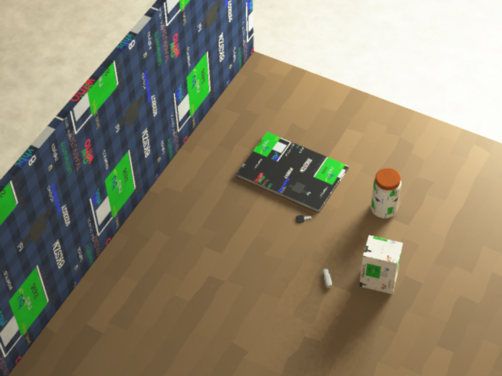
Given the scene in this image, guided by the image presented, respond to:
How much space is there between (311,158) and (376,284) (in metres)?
0.420

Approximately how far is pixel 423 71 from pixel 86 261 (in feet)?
6.030

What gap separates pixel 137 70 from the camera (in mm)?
2442

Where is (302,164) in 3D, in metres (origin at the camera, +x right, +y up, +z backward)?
(0.132, 0.060, -2.762)

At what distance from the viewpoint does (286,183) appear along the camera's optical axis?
272.4 centimetres

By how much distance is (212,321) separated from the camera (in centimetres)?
249.4

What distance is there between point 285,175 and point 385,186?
29.3 centimetres

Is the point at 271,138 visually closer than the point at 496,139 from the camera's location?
Yes

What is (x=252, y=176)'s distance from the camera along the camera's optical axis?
274.0 cm

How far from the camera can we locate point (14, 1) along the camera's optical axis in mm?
4251

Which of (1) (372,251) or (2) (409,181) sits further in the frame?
(2) (409,181)

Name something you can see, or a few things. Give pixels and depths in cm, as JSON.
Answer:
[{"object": "jar", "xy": [386, 193], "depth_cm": 258.2}]

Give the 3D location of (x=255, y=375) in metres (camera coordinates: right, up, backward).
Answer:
(0.010, -0.421, -2.405)

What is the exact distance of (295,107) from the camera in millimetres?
2903

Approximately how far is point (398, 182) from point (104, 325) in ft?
2.546

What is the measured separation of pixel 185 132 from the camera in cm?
283.3

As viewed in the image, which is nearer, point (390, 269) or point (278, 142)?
point (390, 269)

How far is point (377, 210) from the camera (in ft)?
8.684
